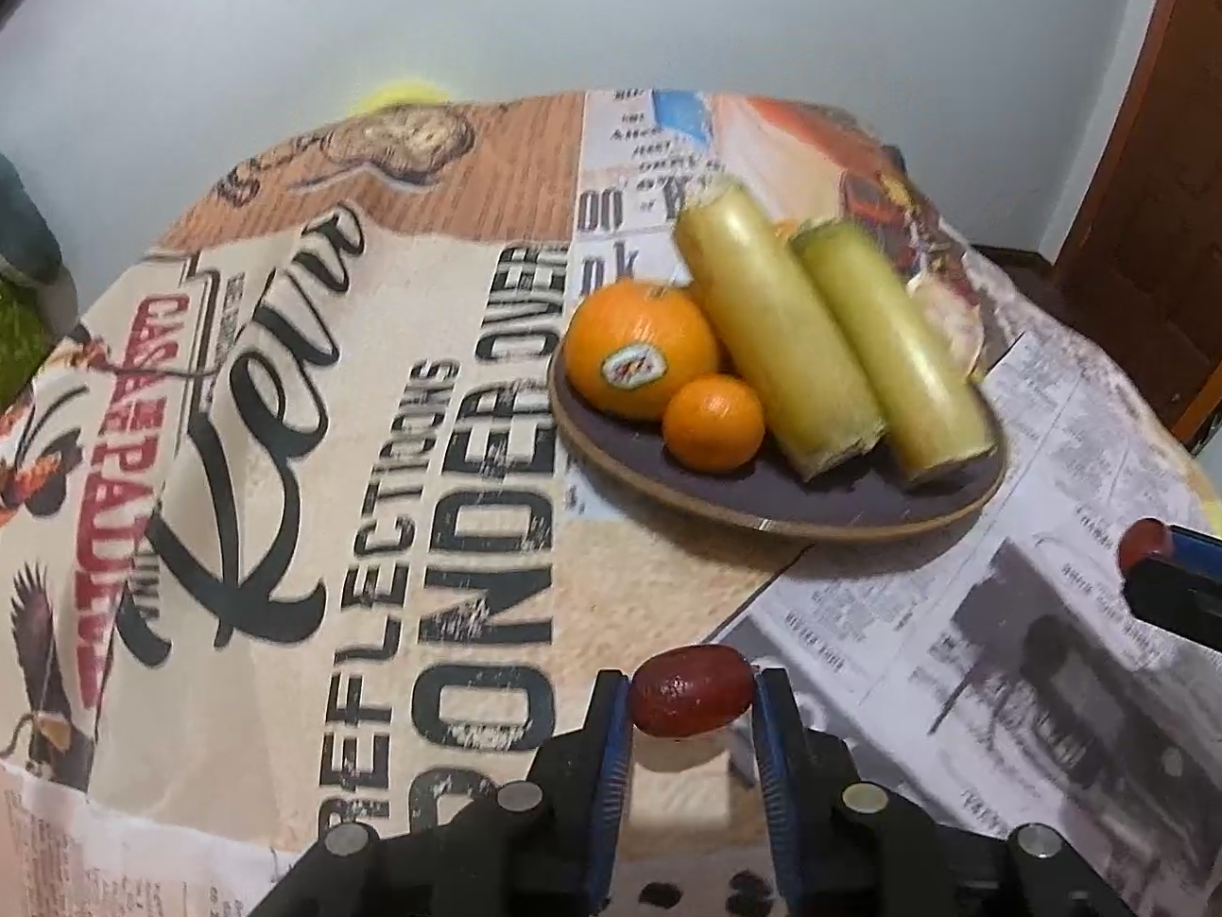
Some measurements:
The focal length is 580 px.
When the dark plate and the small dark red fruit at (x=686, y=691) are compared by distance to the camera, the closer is the small dark red fruit.
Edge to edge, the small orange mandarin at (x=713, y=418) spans 0.034 metres.
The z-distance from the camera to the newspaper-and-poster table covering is 0.165 metres.
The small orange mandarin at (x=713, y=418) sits 0.189 metres from the camera.
